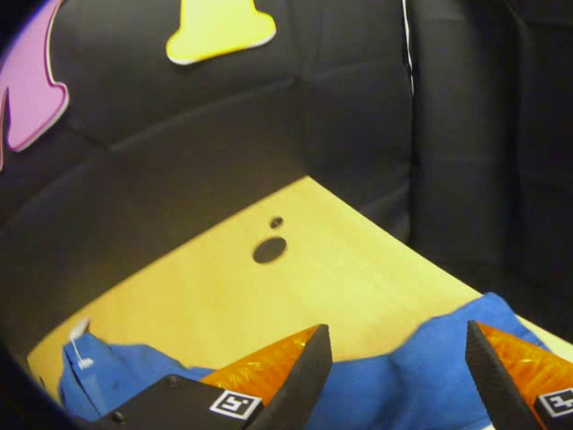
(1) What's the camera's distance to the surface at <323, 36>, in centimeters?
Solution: About 42.3 centimeters.
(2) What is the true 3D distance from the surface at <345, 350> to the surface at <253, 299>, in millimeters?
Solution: About 145 millimeters.
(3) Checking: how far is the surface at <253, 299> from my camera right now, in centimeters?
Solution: About 35.9 centimeters.
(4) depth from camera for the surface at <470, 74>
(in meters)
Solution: About 0.432 meters.
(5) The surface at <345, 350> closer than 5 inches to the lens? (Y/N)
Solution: N.
